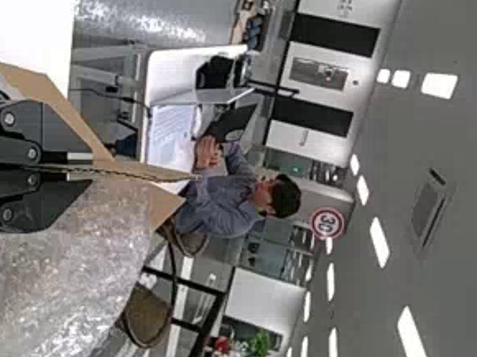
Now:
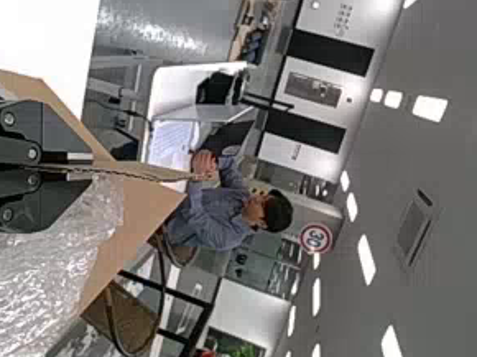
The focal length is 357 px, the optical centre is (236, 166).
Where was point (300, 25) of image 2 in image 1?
[302, 9]
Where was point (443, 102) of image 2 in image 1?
[453, 78]
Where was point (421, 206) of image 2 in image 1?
[434, 185]
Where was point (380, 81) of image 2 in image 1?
[387, 61]
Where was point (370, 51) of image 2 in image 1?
[376, 32]
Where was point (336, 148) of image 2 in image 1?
[344, 132]
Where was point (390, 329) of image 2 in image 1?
[406, 312]
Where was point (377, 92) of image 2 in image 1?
[384, 73]
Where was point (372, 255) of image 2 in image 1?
[385, 238]
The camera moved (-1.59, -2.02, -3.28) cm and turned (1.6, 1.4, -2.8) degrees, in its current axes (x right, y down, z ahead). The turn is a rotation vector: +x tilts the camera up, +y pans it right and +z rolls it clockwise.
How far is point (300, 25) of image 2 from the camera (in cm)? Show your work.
In image 1: (302, 9)
Lens distortion: small
Corrected for the turn = (302, 9) rotated by (-1.6, -1.4, 2.8) degrees = (300, 25)
Parallax in x = 300 − 300 = 0 px, too small to triangulate
Depth by eye ≈ 962.0 cm
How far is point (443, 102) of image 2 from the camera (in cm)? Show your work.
In image 1: (453, 78)
Lens distortion: small
Corrected for the turn = (453, 78) rotated by (-1.6, -1.4, 2.8) degrees = (444, 100)
Parallax in y = 100 − 102 = -2 px, too small to triangulate
Depth by eye ≈ 440.0 cm
